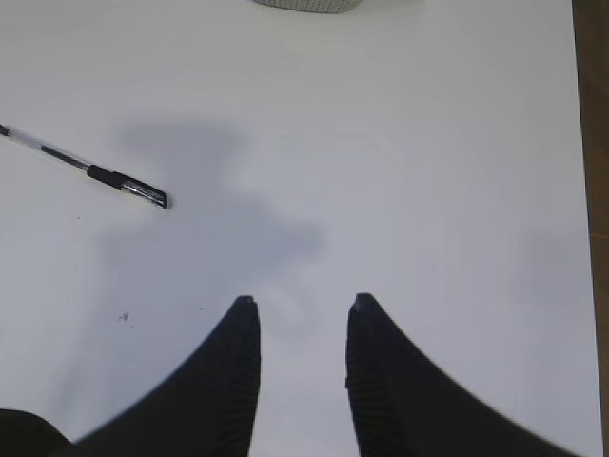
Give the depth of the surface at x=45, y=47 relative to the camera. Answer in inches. 16.1 inches
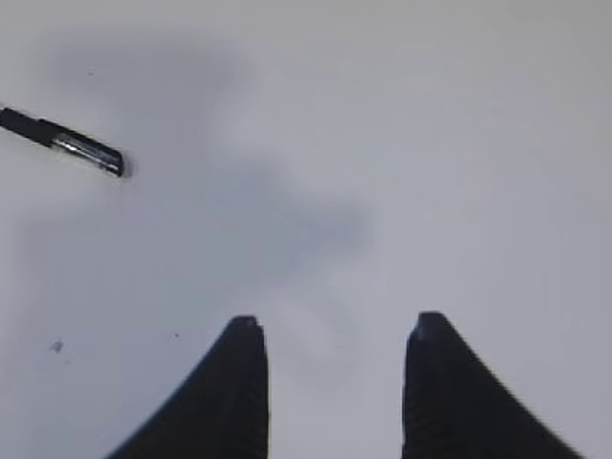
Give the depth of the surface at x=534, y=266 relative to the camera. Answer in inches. 15.6 inches
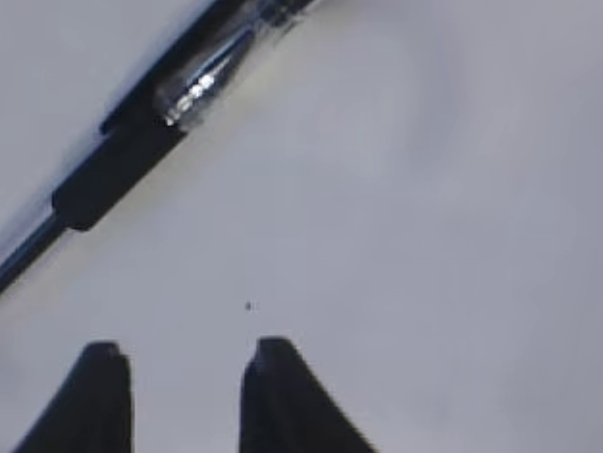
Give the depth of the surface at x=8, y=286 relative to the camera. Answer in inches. 7.7 inches
